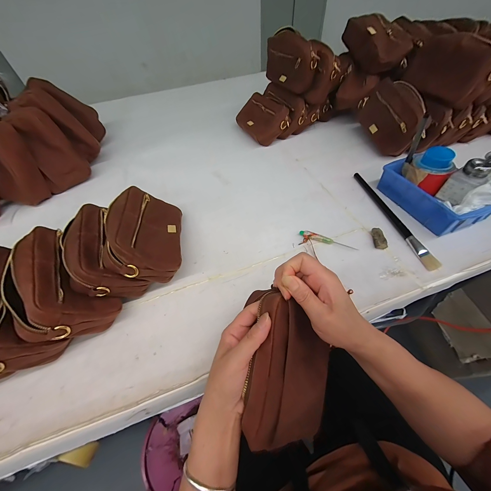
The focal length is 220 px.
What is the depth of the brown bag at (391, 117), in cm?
62.0
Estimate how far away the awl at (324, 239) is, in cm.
44.7
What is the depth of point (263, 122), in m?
0.70
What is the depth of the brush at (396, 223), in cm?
48.8
